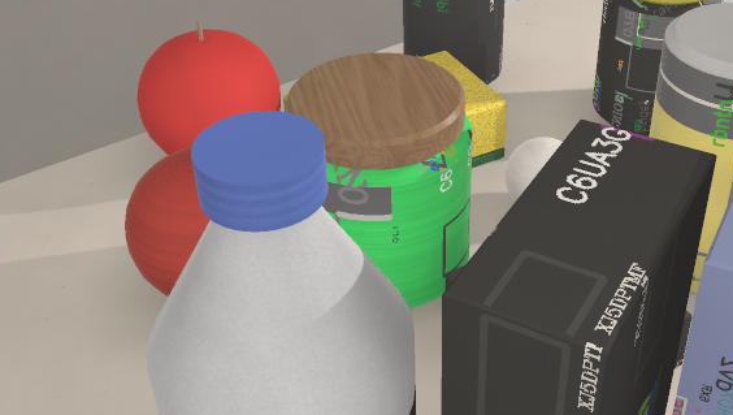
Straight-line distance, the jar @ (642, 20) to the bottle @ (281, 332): 36.2 cm.
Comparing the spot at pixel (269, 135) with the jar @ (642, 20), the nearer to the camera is the spot at pixel (269, 135).
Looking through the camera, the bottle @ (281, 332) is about 22.9 cm away.
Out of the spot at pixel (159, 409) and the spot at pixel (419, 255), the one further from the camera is the spot at pixel (419, 255).
